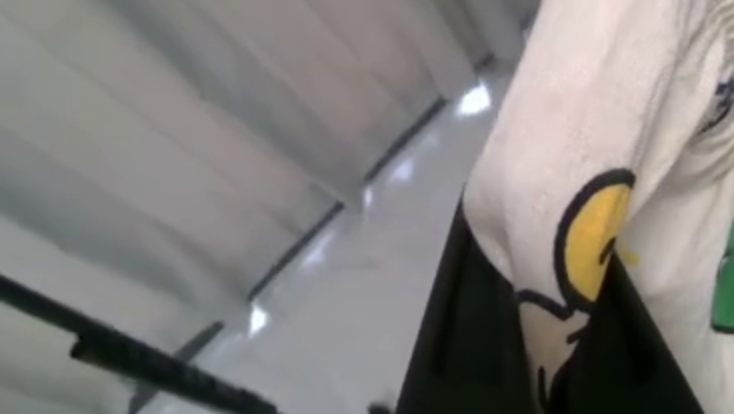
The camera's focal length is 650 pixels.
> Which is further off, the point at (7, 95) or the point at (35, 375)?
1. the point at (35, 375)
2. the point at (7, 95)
1.
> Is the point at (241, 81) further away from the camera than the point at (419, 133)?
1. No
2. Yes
1.
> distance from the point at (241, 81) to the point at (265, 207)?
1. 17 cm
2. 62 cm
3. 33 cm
3.
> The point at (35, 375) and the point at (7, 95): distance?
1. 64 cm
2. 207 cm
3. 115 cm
1.
